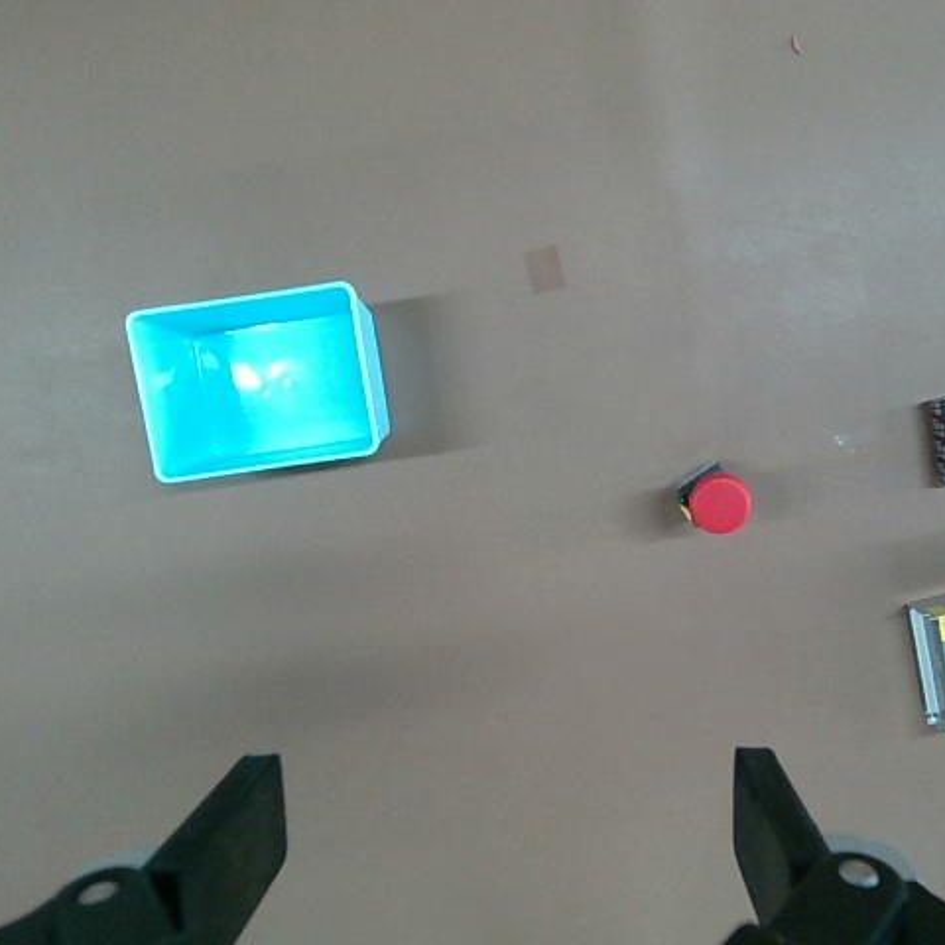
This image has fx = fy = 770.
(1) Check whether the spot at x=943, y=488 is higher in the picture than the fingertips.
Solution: yes
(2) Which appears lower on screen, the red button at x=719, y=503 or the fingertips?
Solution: the fingertips
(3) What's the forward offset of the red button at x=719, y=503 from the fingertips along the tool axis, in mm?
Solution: about 321 mm
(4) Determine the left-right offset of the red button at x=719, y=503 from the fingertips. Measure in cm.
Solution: right 11.0 cm
